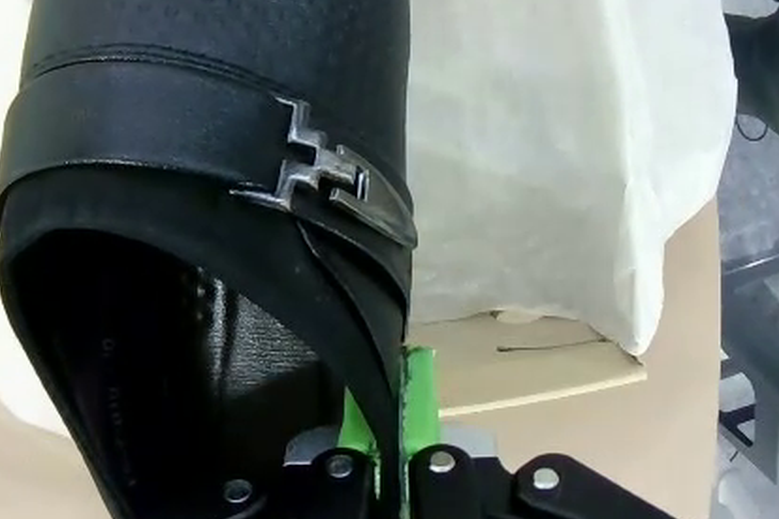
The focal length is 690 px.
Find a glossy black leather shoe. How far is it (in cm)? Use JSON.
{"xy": [206, 215], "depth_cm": 10.7}
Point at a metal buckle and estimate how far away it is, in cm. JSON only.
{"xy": [362, 190], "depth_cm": 12.6}
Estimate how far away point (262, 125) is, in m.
0.12
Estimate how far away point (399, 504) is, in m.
0.11
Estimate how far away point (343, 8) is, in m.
0.14
